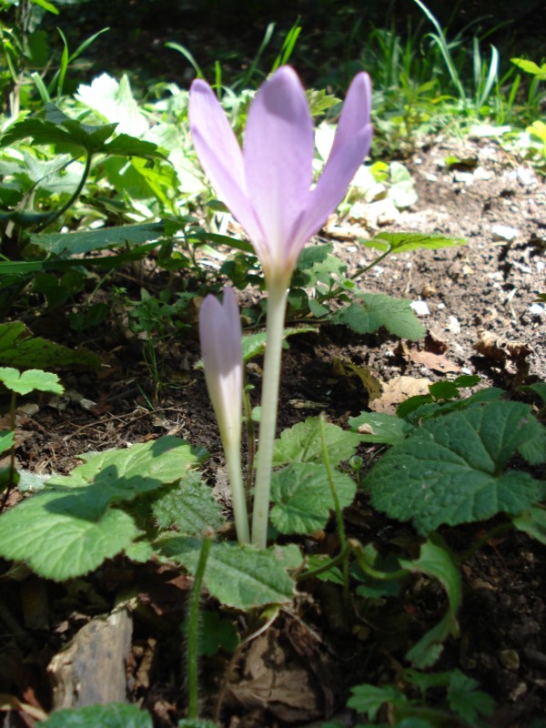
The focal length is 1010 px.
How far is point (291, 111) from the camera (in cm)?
25.2
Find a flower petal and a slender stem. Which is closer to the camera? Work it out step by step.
Flower petal: at (278, 160), depth ≈ 25.8 cm
Slender stem: at (268, 412), depth ≈ 28.6 cm
Comparison: 25.8 < 28.6
Answer: flower petal
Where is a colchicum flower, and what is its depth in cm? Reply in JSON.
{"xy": [277, 204], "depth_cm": 26.3}
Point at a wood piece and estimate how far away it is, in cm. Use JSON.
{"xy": [94, 663], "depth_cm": 29.2}
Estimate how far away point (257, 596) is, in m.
0.279
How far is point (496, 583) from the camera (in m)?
0.324
